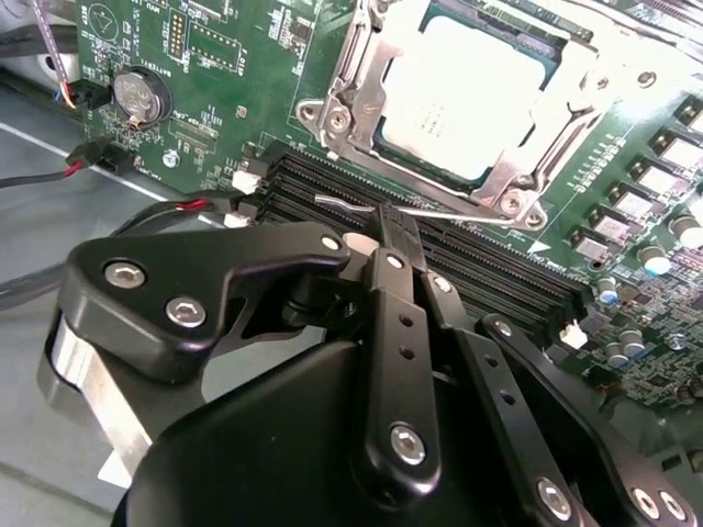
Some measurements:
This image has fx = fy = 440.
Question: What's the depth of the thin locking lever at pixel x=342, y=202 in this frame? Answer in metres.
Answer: around 0.177 metres

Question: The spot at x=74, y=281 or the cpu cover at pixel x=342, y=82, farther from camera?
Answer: the cpu cover at pixel x=342, y=82

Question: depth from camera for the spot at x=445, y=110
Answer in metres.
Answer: around 0.141 metres

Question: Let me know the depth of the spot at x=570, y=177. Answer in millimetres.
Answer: around 151 millimetres

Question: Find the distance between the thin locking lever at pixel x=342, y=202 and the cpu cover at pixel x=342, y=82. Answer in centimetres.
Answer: around 4.8 centimetres

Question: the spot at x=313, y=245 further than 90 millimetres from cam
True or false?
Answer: true

